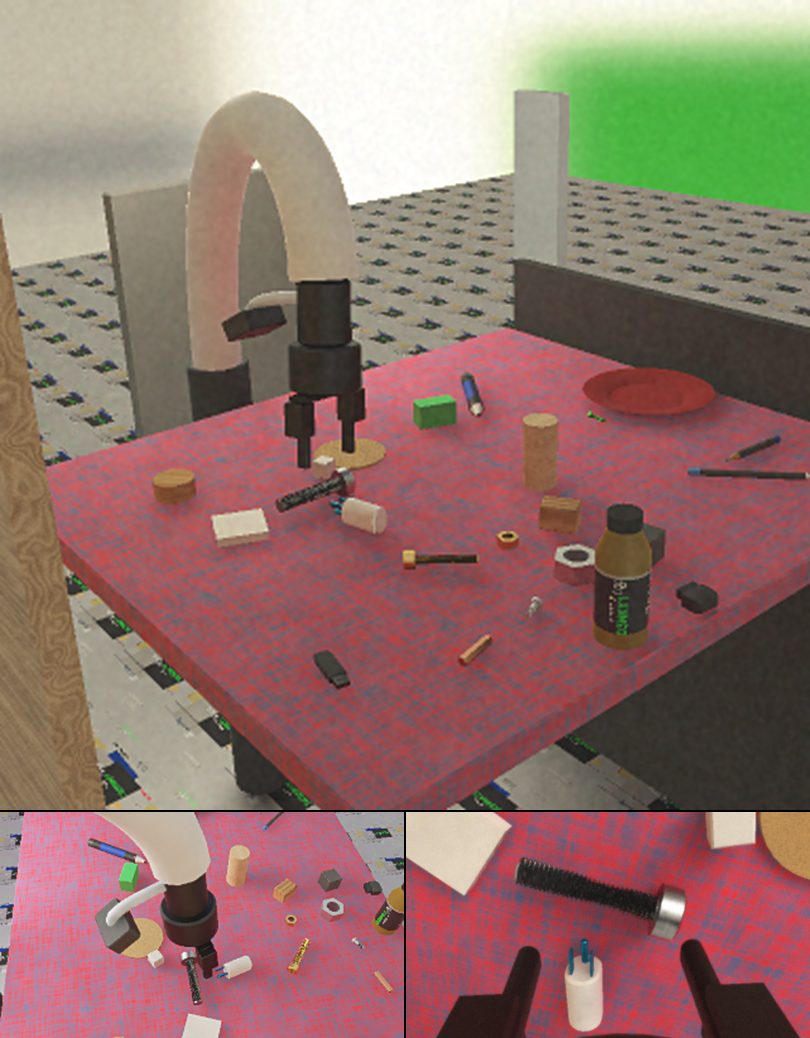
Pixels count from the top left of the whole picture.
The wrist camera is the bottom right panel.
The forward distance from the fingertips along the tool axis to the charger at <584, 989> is 0.03 m.
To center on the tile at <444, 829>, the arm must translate left.
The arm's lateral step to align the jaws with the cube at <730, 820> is 0.05 m to the right.
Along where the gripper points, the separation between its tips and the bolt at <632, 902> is 0.03 m.
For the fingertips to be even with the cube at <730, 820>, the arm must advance 0.02 m.
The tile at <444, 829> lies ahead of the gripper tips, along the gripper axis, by 0.05 m.
